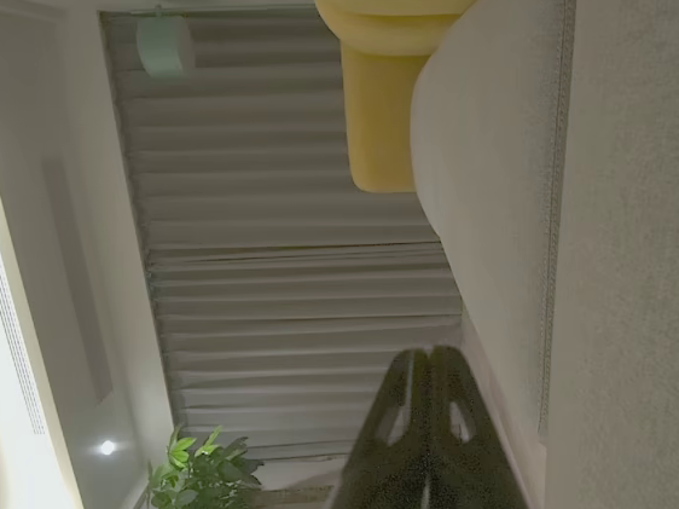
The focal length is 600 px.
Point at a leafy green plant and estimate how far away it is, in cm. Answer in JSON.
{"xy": [204, 486], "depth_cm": 336.9}
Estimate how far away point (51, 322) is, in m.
3.29
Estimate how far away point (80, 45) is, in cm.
334.1
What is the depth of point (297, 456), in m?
4.39
